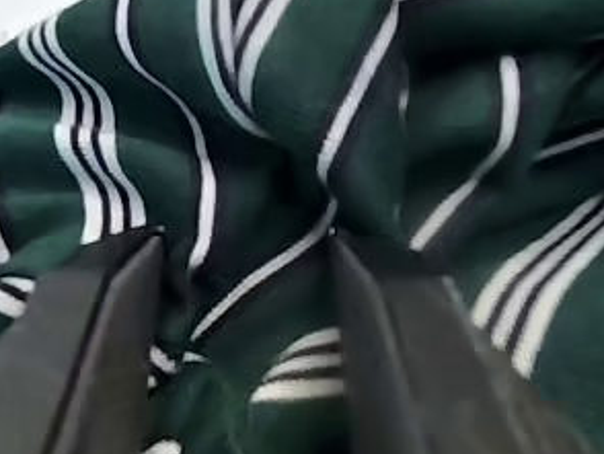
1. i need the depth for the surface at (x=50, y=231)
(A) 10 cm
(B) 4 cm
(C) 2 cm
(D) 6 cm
A
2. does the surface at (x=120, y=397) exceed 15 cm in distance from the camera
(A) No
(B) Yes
A
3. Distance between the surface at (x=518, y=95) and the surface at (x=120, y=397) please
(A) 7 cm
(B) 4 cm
A
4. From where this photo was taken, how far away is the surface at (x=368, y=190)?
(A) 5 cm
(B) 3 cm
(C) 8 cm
C
